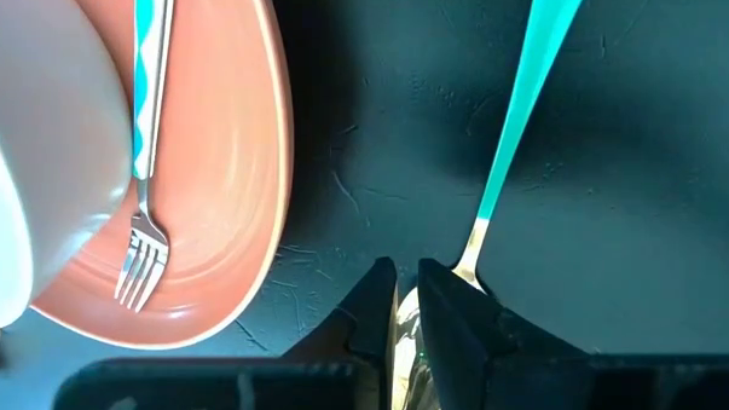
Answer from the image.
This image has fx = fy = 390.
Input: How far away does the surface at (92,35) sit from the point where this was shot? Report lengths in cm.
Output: 14.5 centimetres
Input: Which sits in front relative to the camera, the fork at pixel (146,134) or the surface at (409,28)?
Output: The surface at (409,28)
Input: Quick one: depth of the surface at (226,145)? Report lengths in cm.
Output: 15.8 centimetres
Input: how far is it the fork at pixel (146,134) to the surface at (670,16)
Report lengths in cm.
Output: 18.1 centimetres
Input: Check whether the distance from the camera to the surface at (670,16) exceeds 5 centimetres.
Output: Yes
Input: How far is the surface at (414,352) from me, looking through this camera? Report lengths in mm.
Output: 149 millimetres
